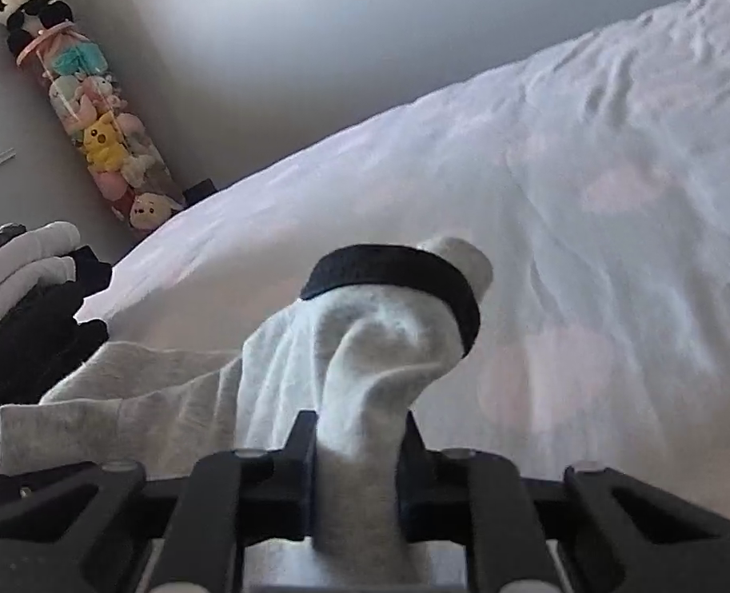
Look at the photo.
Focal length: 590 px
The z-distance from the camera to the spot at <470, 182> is 0.56 m.
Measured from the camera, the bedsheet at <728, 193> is 0.33 m away.
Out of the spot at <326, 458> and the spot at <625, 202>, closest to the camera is the spot at <326, 458>.
